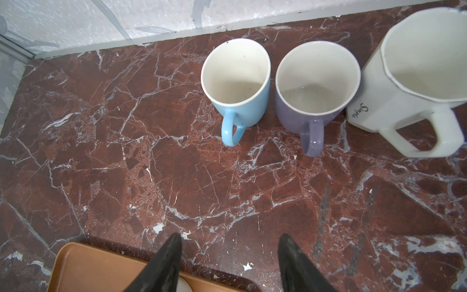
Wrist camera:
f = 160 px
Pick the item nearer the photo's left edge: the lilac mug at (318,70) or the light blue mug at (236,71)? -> the light blue mug
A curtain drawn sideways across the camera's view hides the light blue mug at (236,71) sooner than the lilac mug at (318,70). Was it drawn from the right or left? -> left
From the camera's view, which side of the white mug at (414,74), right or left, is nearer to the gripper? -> left
